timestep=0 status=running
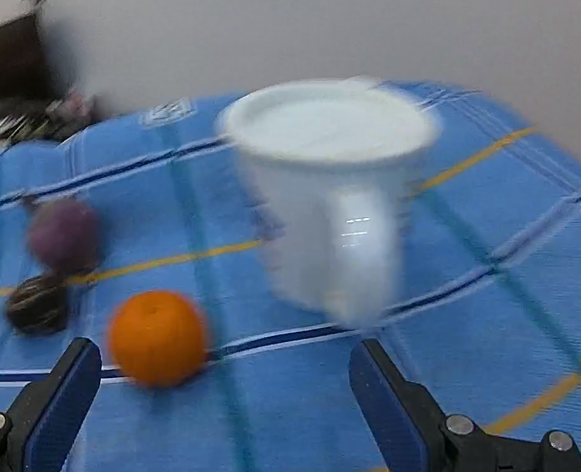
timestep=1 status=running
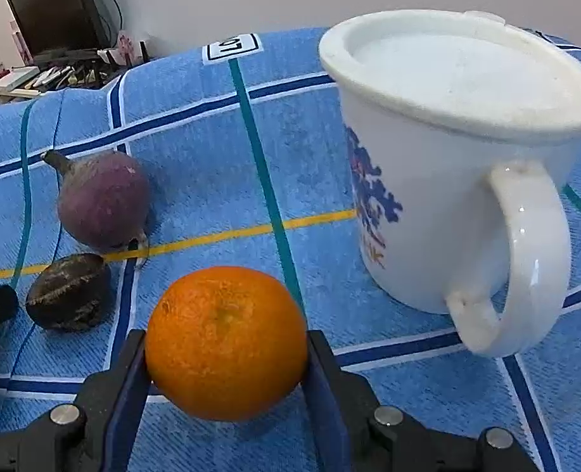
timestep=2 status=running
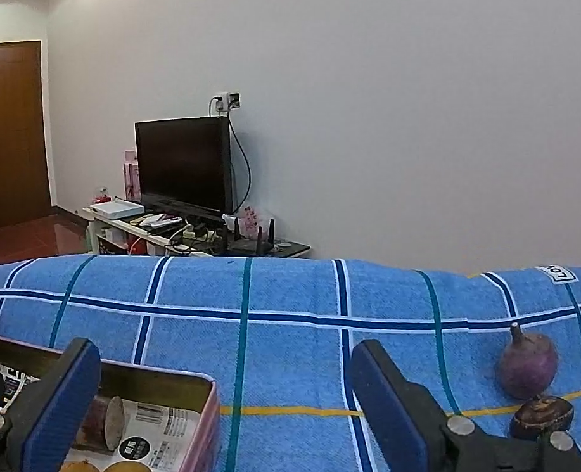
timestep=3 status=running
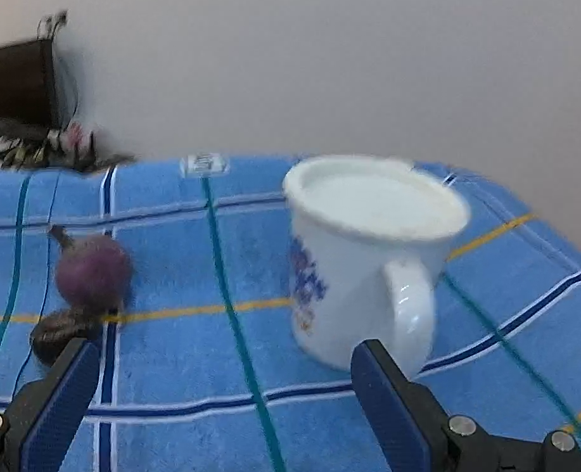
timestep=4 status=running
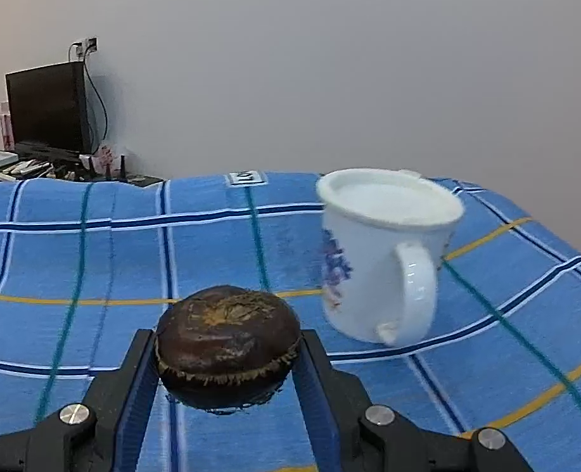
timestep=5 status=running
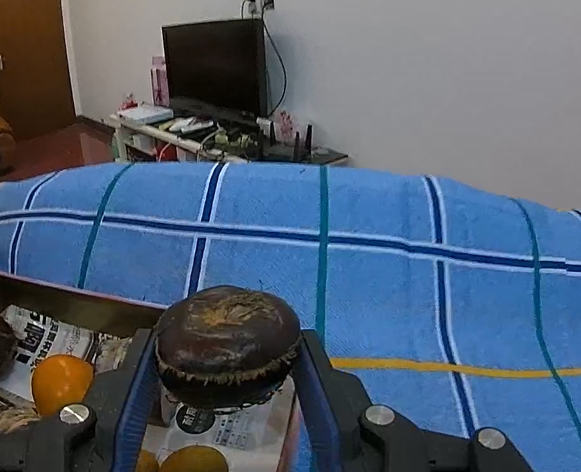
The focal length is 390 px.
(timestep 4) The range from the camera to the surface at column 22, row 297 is 10.3 inches.
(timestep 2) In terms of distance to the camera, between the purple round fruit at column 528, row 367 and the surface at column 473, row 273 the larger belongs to the surface at column 473, row 273.
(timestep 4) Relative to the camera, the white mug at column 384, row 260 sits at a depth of 9.0 inches.
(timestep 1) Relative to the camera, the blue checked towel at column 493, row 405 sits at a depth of 4.8 inches.
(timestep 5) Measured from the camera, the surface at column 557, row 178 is 39.1 inches away.
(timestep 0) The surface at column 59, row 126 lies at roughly 52.3 inches from the camera.
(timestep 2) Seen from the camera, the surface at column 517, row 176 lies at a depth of 42.0 inches.
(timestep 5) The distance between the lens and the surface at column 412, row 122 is 51.6 inches.
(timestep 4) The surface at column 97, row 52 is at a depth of 59.7 inches.
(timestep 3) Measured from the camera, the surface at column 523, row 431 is 6.5 inches away.
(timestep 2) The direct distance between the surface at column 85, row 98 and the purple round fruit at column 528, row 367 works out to 138.0 inches.
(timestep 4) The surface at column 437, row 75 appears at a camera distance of 39.5 inches.
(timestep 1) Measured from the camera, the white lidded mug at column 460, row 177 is 3.9 inches away.
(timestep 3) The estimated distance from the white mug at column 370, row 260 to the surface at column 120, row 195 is 7.9 inches.
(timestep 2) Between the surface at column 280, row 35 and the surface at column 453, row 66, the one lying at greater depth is the surface at column 280, row 35.
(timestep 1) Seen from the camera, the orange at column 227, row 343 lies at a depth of 3.7 inches.
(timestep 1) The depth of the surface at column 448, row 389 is 5.1 inches.
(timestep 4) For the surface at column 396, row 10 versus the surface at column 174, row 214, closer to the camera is the surface at column 174, row 214.
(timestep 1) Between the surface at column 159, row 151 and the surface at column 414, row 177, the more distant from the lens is the surface at column 159, row 151.
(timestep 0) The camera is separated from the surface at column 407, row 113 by 7.1 inches.
